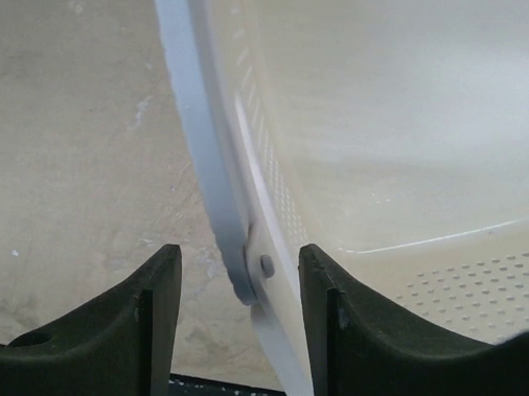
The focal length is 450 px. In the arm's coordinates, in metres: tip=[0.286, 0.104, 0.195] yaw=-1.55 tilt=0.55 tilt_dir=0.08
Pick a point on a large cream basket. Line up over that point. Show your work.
Large cream basket: pixel (197, 105)
Going straight down, the gripper lands at: (240, 252)
Gap right in the image: about -0.010 m
Gap up in the image: about 0.050 m
Image right, in the arm's axes = (cos(yaw), sin(yaw)) = (cos(-1.55), sin(-1.55)) = (0.021, -1.000)
Image up, in the arm's axes = (-sin(yaw), cos(yaw)) = (1.000, 0.021)
Move = gap right * image right + gap up * image up = -0.010 * (0.021, -1.000) + 0.050 * (1.000, 0.021) = (0.050, 0.011) m
Target = tip + move = (0.286, 0.104) + (0.050, 0.011) = (0.336, 0.115) m
Length of the move = sqrt(0.050^2 + 0.011^2) = 0.051 m
Lined up to begin with (within 0.02 m)? 0.051 >= 0.02, so no
